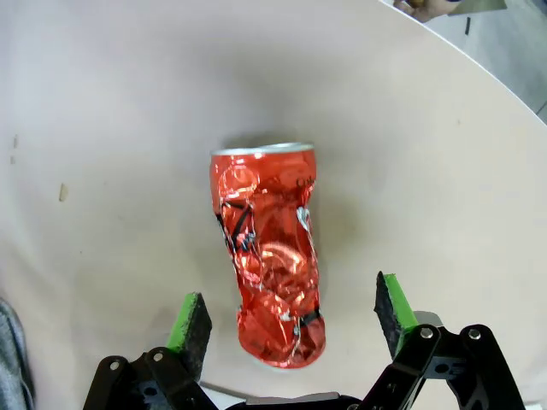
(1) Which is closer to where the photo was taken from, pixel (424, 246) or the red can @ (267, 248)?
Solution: red can @ (267, 248)
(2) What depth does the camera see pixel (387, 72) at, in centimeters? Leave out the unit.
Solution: 16.0
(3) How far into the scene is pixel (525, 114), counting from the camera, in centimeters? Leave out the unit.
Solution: 16.8
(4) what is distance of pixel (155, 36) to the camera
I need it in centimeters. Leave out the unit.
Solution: 15.0
